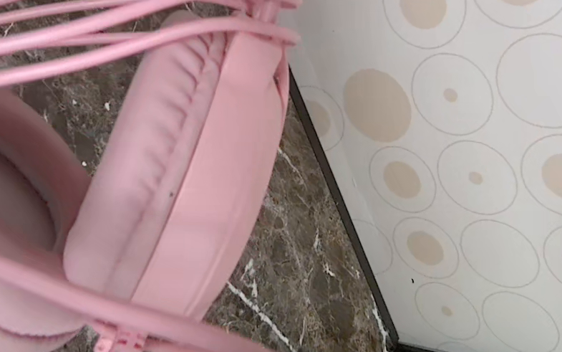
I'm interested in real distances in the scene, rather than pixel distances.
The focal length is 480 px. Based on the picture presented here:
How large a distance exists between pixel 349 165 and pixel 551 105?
30.9 centimetres

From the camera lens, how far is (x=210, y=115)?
0.14 meters

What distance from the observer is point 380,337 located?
31.58 inches

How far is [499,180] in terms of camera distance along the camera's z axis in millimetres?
588

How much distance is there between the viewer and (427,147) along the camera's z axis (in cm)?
63.1

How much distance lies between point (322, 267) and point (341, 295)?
0.06m

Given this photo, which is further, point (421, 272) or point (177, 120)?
point (421, 272)

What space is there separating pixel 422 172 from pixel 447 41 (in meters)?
0.19

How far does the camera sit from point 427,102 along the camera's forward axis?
1.960ft

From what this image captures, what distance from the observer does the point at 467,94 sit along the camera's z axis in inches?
21.94

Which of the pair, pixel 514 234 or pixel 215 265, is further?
pixel 514 234

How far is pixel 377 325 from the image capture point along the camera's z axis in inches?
31.28

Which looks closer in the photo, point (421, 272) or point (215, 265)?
point (215, 265)

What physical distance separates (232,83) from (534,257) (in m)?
0.59

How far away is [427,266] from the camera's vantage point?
0.74 meters

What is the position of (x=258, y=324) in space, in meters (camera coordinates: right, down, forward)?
(-0.023, 0.164, 0.619)

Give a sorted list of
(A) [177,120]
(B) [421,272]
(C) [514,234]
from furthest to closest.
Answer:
(B) [421,272] → (C) [514,234] → (A) [177,120]

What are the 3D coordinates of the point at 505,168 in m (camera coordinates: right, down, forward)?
(0.278, -0.009, 0.575)

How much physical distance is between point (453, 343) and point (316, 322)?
0.844 ft

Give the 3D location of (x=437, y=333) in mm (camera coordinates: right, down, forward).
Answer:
(259, 236, 807)

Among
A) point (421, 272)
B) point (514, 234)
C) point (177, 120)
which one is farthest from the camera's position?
point (421, 272)

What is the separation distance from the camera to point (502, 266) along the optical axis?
0.66 metres

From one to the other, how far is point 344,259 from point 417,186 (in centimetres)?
15.5
